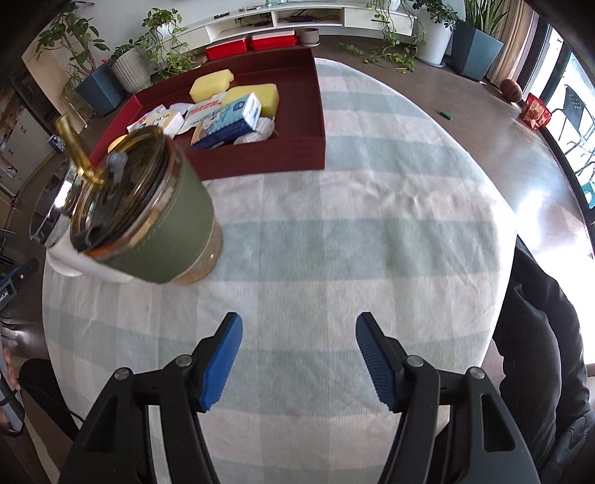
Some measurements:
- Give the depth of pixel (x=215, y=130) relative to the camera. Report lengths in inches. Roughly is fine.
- Pixel (x=215, y=130) sits about 8 in away.
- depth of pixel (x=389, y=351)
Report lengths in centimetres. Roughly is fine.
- Looks like 8 cm.
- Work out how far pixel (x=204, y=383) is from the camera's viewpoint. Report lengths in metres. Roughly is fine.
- Looks like 0.06 m.
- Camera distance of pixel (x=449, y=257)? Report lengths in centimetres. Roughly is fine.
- About 17 cm.
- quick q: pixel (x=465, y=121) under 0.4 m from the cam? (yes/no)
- no
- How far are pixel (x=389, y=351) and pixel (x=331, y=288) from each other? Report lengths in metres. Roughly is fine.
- They're about 0.09 m apart.
